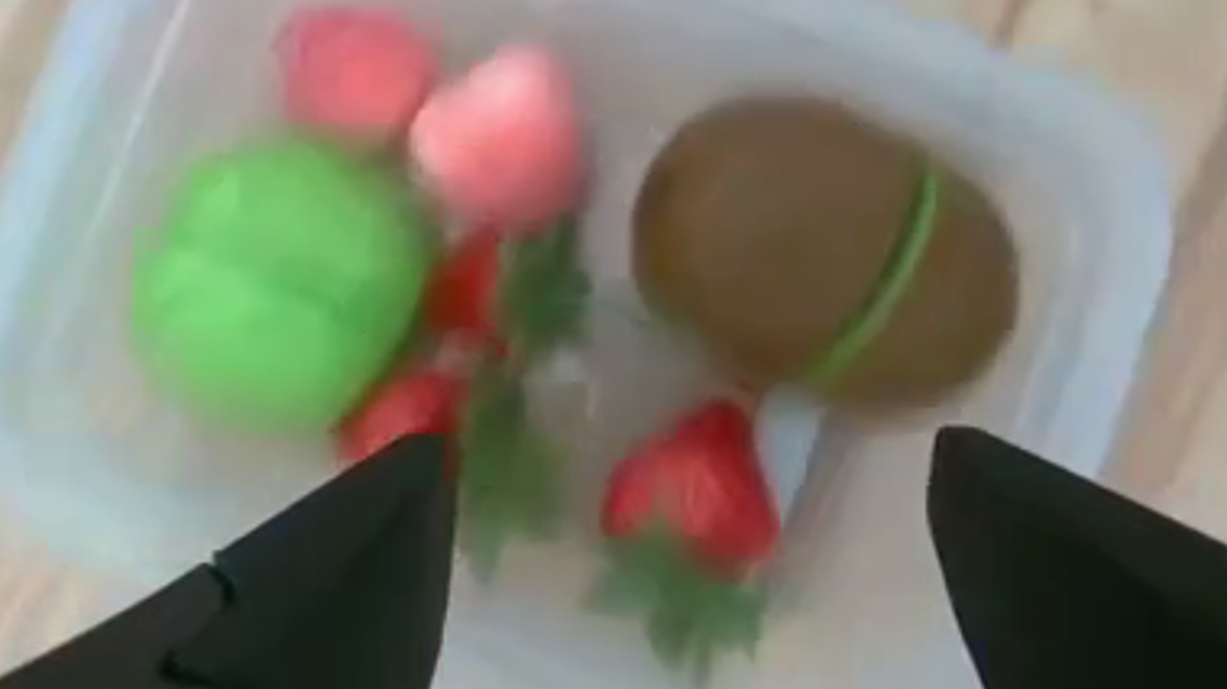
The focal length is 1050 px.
Input: 4 cm wide hole, the brown kiwi at column 820, row 250 pass or not
True or false?
Output: false
